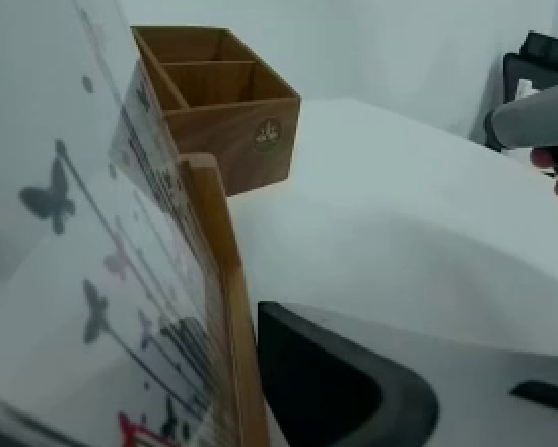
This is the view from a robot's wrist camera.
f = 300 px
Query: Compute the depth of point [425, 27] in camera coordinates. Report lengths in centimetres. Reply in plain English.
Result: Point [425, 27] lies at roughly 98.5 centimetres from the camera.
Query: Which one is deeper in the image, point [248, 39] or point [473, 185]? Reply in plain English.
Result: Measured from the camera, the farther of point [473, 185] and point [248, 39] is point [248, 39].
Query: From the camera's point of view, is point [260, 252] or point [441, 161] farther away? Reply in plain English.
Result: Of point [441, 161] and point [260, 252], the more remote from the camera is point [441, 161].
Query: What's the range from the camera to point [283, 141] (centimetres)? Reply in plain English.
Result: Point [283, 141] is at a depth of 24.1 centimetres.
